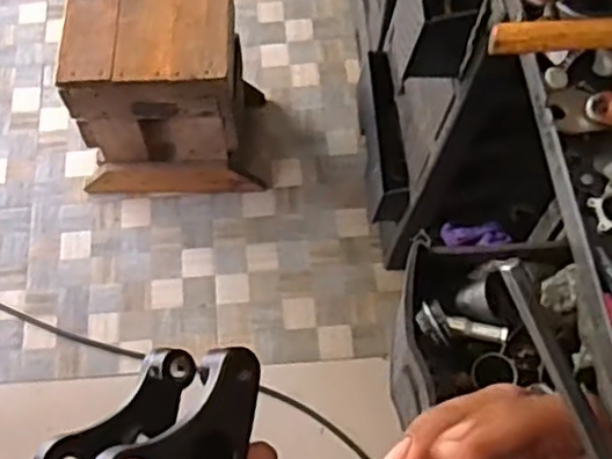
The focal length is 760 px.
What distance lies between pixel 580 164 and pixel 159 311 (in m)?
1.02

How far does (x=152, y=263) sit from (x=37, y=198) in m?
0.31

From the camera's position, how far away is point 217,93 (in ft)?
4.40

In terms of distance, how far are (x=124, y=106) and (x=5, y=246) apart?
0.47m

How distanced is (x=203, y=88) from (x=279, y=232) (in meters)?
0.41

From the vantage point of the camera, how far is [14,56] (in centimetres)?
178.8

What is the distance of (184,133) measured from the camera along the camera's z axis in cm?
149.0

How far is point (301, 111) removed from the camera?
1755 millimetres

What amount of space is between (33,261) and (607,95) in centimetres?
121.6

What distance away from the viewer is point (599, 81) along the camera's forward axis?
727 millimetres

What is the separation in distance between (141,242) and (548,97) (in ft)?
3.46

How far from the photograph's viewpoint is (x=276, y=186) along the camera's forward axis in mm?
1664

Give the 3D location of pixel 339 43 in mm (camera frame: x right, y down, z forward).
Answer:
(73, -442, 1842)

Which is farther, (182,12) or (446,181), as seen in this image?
(182,12)

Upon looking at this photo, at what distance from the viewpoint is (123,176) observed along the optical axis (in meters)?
1.61

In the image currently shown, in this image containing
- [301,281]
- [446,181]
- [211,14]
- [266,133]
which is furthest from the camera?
[266,133]

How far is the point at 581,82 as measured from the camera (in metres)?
0.73

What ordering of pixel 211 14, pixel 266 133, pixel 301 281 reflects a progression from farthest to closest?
pixel 266 133 > pixel 301 281 > pixel 211 14

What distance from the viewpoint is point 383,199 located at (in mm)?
1363

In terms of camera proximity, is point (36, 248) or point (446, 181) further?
point (36, 248)

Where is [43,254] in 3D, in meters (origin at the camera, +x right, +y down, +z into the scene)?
(-0.559, 0.053, 1.570)

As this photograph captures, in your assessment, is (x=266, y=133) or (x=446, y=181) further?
(x=266, y=133)

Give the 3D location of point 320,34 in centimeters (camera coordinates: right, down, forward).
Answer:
(2.9, -46.7, 184.9)
